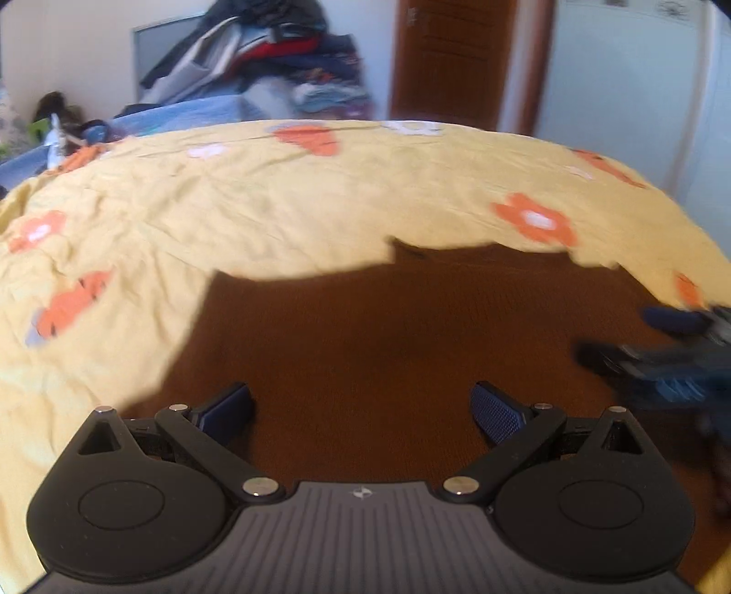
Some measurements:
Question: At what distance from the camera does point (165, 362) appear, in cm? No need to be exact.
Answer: 17

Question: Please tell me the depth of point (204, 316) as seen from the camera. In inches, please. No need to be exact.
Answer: 7

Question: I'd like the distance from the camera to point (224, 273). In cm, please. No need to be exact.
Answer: 22

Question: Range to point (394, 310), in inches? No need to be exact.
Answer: 8

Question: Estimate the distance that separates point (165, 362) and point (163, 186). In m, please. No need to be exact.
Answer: 0.25

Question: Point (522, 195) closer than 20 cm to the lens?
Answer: No.

